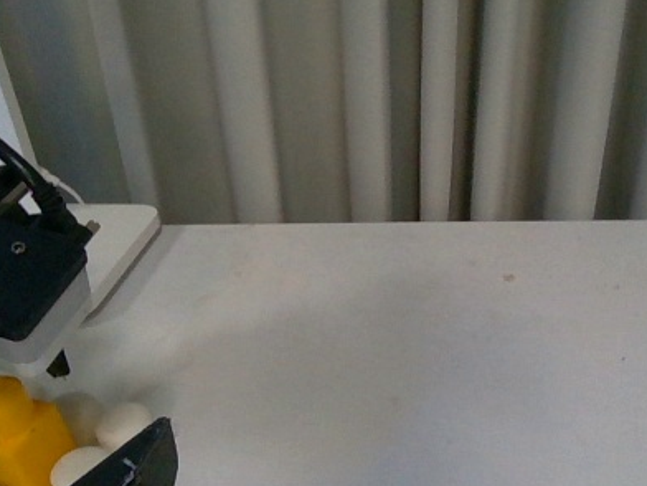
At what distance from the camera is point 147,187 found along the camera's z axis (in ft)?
1.961

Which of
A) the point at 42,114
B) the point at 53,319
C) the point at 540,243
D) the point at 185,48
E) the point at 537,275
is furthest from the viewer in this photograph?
the point at 42,114

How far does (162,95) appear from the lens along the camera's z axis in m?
0.580

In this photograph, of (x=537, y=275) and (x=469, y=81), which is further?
(x=469, y=81)

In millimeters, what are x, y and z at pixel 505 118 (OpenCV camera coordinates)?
(145, -99, 519)

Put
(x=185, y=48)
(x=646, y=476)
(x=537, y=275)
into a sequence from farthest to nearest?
(x=185, y=48)
(x=537, y=275)
(x=646, y=476)

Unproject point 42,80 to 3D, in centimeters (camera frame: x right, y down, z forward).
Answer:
(-24.0, -13.8, 59.4)

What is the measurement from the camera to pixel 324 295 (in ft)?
1.525

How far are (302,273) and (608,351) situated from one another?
0.225m

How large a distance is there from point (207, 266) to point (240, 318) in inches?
3.40

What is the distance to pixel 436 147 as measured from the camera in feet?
1.779

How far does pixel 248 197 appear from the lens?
23.60 inches

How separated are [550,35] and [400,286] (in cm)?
23.1

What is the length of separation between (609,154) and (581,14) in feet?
0.410

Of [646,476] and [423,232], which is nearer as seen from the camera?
[646,476]

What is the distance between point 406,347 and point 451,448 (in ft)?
0.295

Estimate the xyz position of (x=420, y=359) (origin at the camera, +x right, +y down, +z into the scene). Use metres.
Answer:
(0.058, 0.070, 0.390)

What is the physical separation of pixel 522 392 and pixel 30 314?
0.253 m

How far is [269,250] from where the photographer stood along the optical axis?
540 millimetres

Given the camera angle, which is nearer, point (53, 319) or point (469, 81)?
point (53, 319)

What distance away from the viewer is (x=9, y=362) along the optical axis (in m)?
0.230

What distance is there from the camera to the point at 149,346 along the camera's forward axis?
420 millimetres

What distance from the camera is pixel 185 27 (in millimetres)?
554
